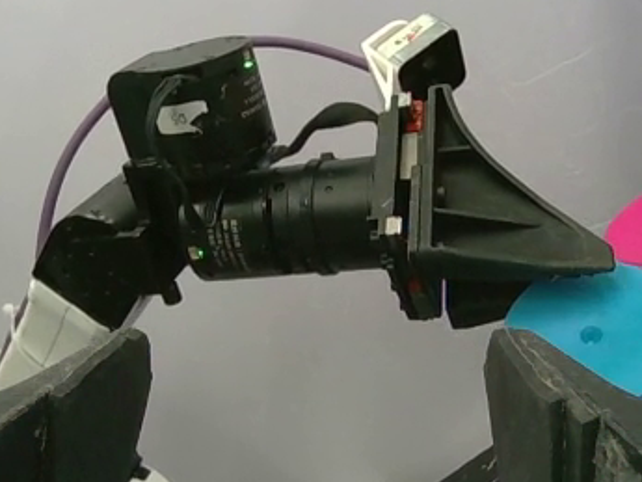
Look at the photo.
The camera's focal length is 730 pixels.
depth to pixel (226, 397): 804 mm
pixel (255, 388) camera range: 808 mm
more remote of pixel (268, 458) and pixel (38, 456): pixel (268, 458)
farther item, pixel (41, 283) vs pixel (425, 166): pixel (41, 283)
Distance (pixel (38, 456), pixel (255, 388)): 727 mm
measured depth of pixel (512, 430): 126 mm
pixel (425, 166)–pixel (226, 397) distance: 541 mm
